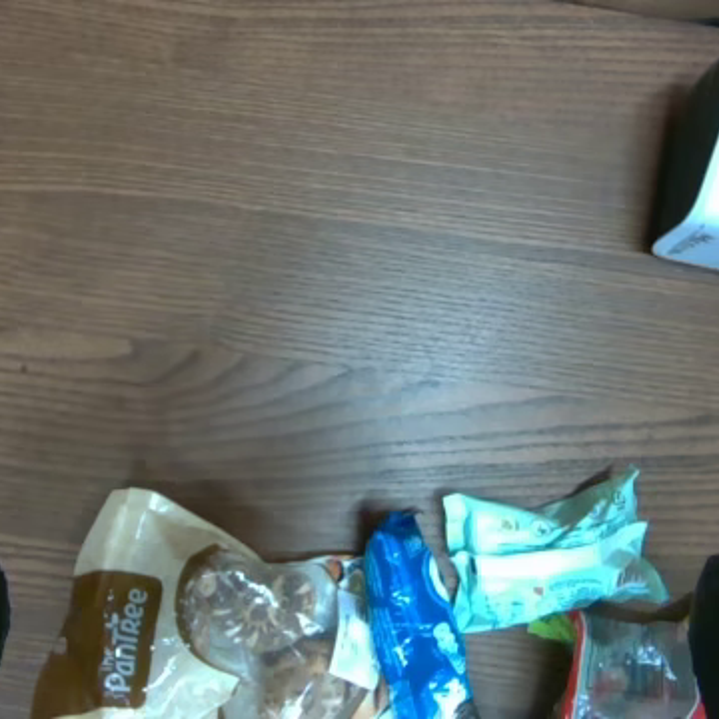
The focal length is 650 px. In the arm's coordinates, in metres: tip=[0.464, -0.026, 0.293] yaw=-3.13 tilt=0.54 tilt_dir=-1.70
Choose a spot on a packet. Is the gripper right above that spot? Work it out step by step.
Packet: at (206, 628)
Spot straight below the gripper: (294, 455)
Error right in the picture: about -0.046 m
Error up in the picture: about -0.090 m
Picture right, in the arm's axes = (cos(yaw), sin(yaw)) = (cos(-3.13), sin(-3.13)) = (-1.000, -0.012)
Picture up, in the arm's axes = (-sin(yaw), cos(yaw)) = (0.012, -1.000)
Move = error right * picture right + error up * picture up = -0.046 * (-1.000, -0.012) + (-0.090) * (0.012, -1.000) = (0.045, 0.091) m
New position = tip + move = (0.464, -0.026) + (0.045, 0.091) = (0.509, 0.065) m
Distance to move = sqrt(0.045^2 + 0.091^2) = 0.102 m
Lined up (within 0.02 m)? 0.102 >= 0.02, so no
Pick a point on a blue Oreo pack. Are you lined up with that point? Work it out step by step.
Blue Oreo pack: at (420, 648)
Spot straight below the gripper: (294, 455)
Error right in the picture: about 0.069 m
Error up in the picture: about -0.101 m
Picture right, in the arm's axes = (cos(yaw), sin(yaw)) = (cos(-3.13), sin(-3.13)) = (-1.000, -0.012)
Picture up, in the arm's axes = (-sin(yaw), cos(yaw)) = (0.012, -1.000)
Move = error right * picture right + error up * picture up = 0.069 * (-1.000, -0.012) + (-0.101) * (0.012, -1.000) = (-0.070, 0.100) m
New position = tip + move = (0.464, -0.026) + (-0.070, 0.100) = (0.394, 0.074) m
Distance to move = sqrt((-0.070)^2 + 0.100^2) = 0.122 m
Lined up (within 0.02 m)? 0.122 >= 0.02, so no
